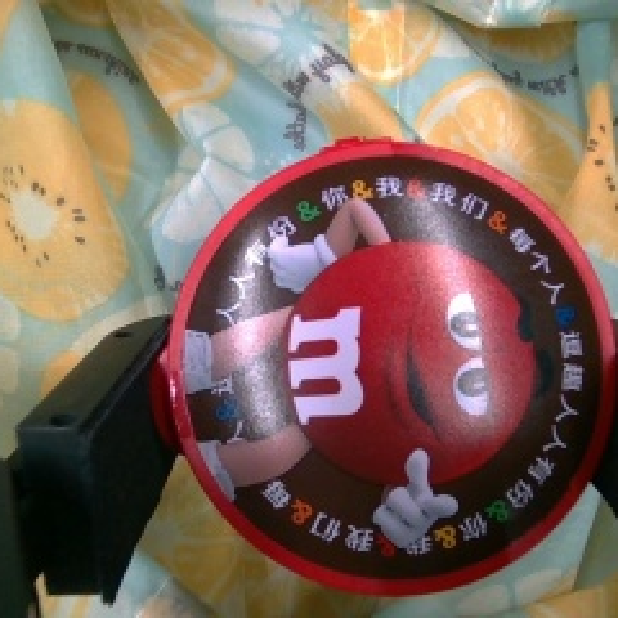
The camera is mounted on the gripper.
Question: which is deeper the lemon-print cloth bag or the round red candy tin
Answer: The lemon-print cloth bag

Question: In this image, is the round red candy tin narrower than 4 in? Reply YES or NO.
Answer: YES

